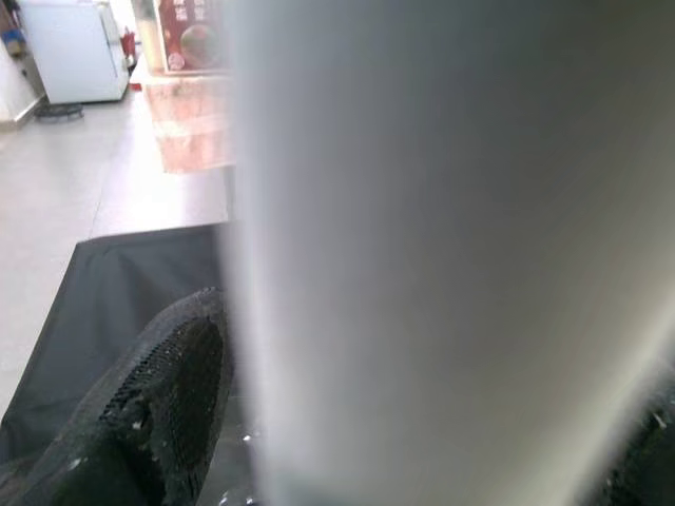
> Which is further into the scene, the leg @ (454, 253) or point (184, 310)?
Point (184, 310)
